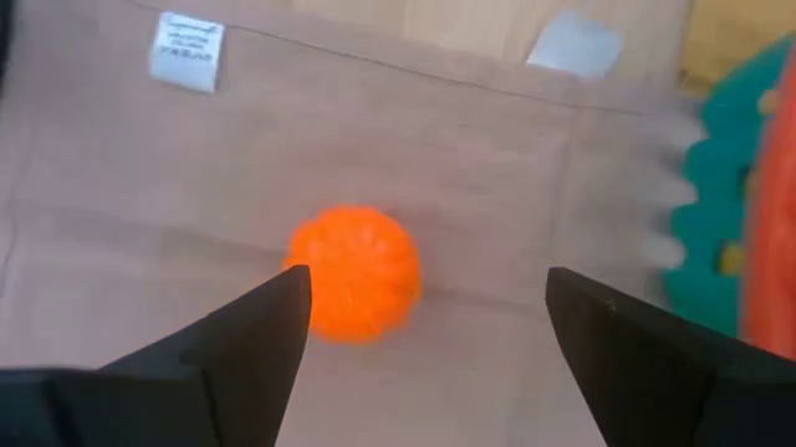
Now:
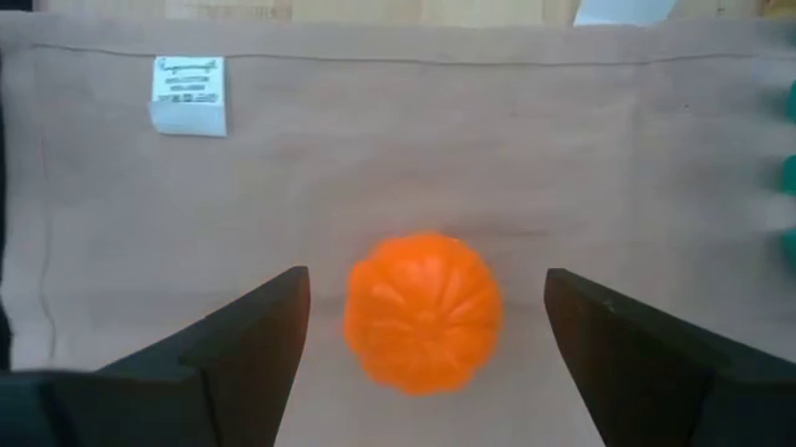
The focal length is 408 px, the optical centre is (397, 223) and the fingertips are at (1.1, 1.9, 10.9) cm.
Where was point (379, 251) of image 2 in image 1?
[323, 217]
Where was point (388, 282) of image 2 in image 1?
[324, 242]
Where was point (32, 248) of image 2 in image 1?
[9, 159]
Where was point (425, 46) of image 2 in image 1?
[404, 55]
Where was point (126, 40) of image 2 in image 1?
out of view
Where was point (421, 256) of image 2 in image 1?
[357, 226]
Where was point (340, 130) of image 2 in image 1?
[314, 110]
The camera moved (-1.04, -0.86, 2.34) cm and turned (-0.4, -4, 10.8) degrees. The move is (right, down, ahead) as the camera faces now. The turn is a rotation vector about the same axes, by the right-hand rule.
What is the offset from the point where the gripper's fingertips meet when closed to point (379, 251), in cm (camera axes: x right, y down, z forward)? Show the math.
Same point in image 1: (323, 217)
Lens distortion: small
Corrected for the turn = (323, 217) rotated by (0.4, 4, -10.8) degrees = (352, 225)
Disparity in x = 352 - 379 = -27 px
Pixels from centre = 352 - 397 = -45 px
Depth = (focal length * move right - pixels from centre * move ahead) / disparity = (408 * (-1.04) - (-45) * 2.34) / (-27) = (-424.32 - (-105.3)) / (-27) = -319.02 / (-27) = 11.8 cm
Right of the camera = (x - centre x) * depth / focal length = (379 - 397) * 11.8 / 408 = -0.5 cm
Down from the camera = (y - centre y) * depth / focal length = (251 - 223) * 11.8 / 408 = 0.8 cm
Offset = (right, down, depth) - fingertips = (-0.5, 0.8, 11.8) - (1.1, 1.9, 10.9) = (-1.6, -1.1, 0.9) cm
Between the fingers? maybe
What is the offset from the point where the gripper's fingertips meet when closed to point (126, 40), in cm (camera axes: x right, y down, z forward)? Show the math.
Same point in image 1: out of view, so can't triangulate
Estimated depth: about 14.6 cm
Right of the camera: about -9.8 cm
Down from the camera: about -6.7 cm
Offset = (right, down, depth) - fingertips = (-9.8, -6.7, 14.6) - (1.1, 1.9, 10.9) = (-10.9, -8.6, 3.7) cm
Between the fingers? no
